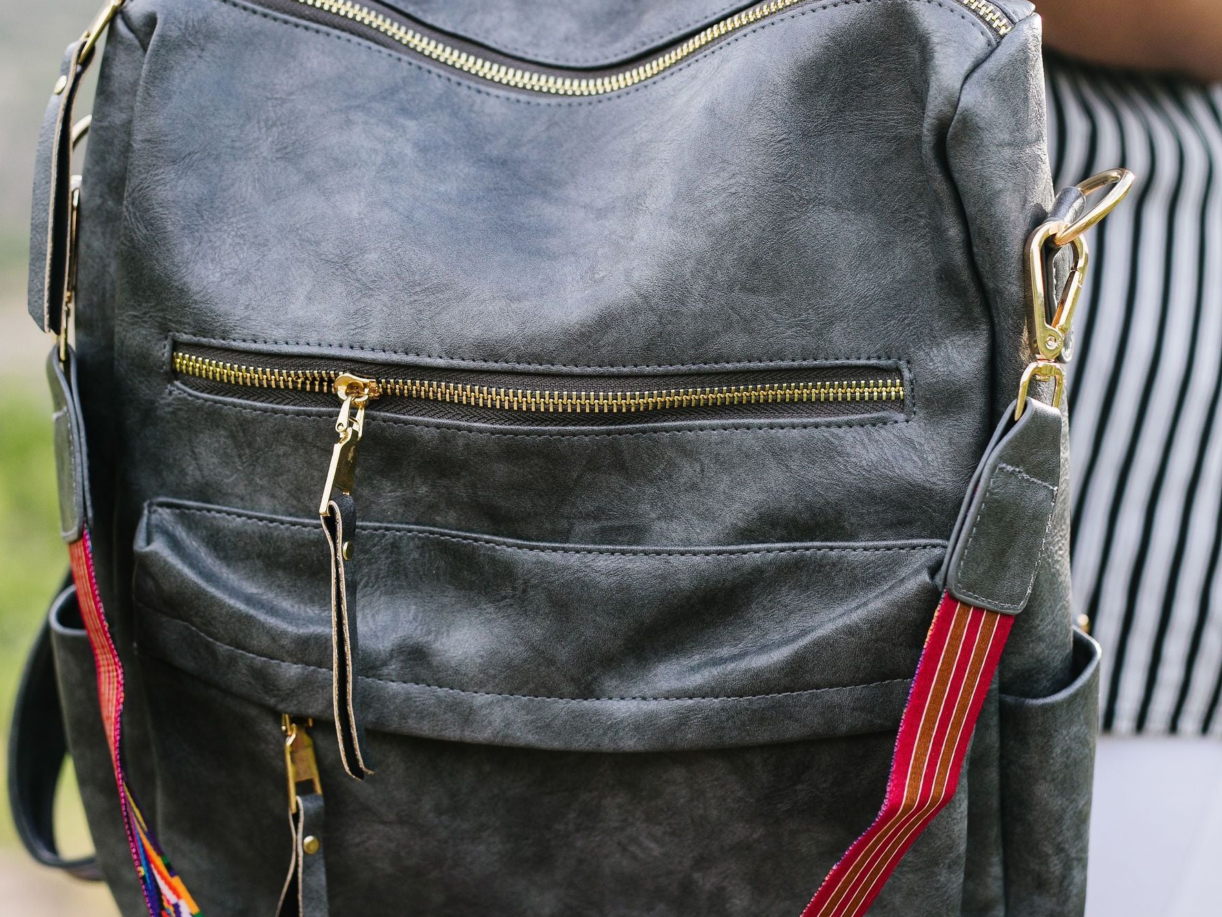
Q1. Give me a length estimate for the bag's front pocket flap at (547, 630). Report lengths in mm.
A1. around 234 mm

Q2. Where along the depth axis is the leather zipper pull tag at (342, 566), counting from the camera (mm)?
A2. Estimated at 716 mm.

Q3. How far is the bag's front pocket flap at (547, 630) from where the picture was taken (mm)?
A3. The depth is 724 mm.

